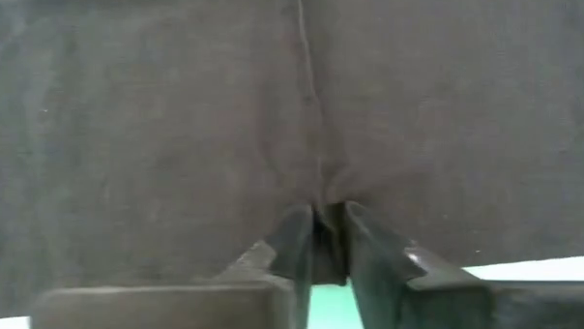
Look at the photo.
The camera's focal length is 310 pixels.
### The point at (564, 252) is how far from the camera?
Somewhere near 10.3 centimeters.

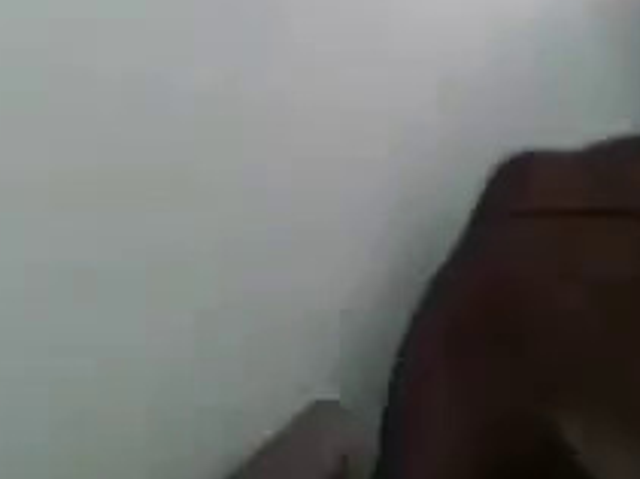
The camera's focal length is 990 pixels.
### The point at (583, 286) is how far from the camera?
Somewhere near 12.8 centimeters.

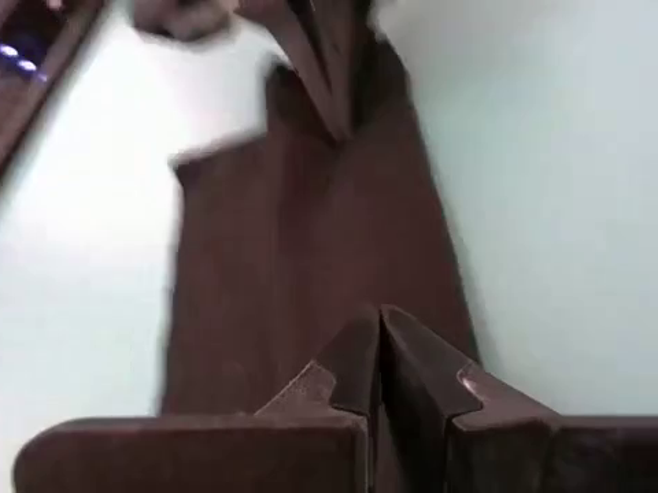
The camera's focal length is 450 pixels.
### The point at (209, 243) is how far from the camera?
Somewhere near 27.9 centimeters.

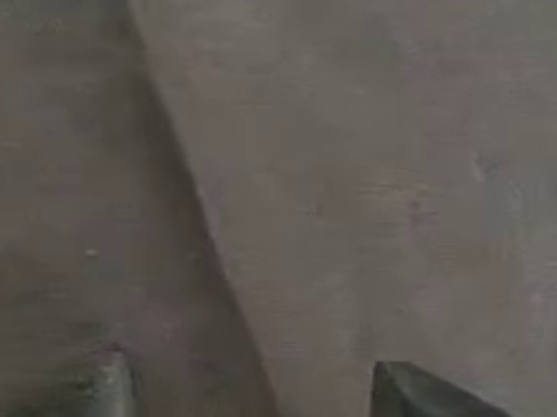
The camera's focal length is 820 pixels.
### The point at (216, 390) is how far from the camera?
Somewhere near 11.5 centimeters.

